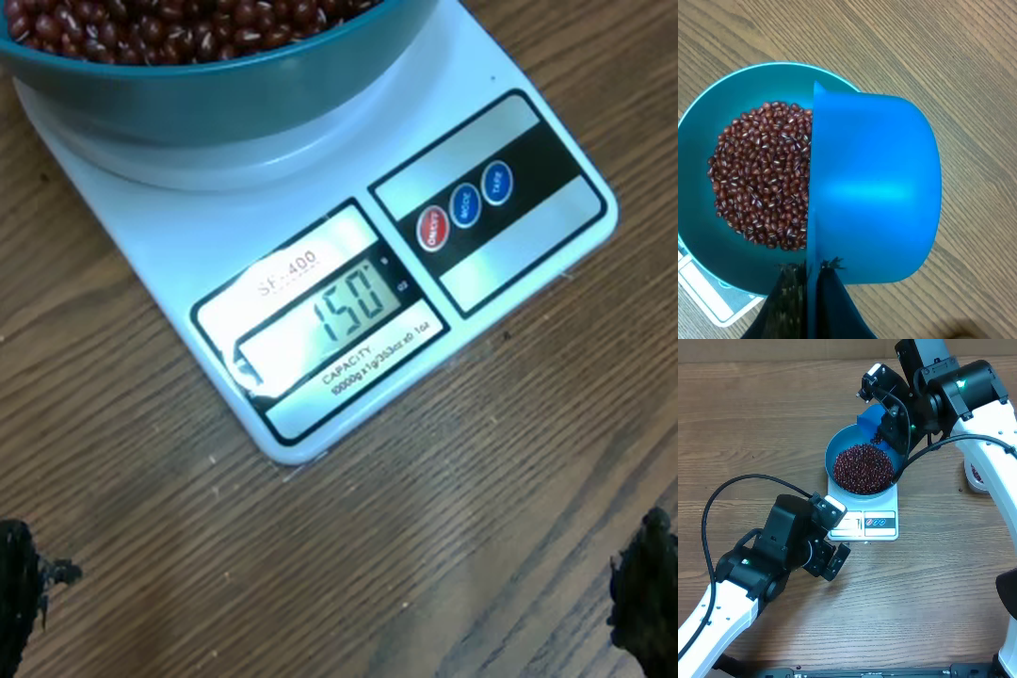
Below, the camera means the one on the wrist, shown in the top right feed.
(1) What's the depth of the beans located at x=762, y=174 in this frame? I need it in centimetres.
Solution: ~25.0 cm
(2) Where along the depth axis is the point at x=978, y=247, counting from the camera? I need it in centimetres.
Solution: ~33.6 cm
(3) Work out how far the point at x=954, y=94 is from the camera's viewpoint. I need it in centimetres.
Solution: ~34.0 cm
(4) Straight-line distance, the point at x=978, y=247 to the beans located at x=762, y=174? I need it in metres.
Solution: ~0.239 m
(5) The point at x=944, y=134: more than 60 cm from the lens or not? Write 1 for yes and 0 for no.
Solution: 0
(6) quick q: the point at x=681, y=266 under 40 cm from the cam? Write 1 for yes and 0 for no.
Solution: 1
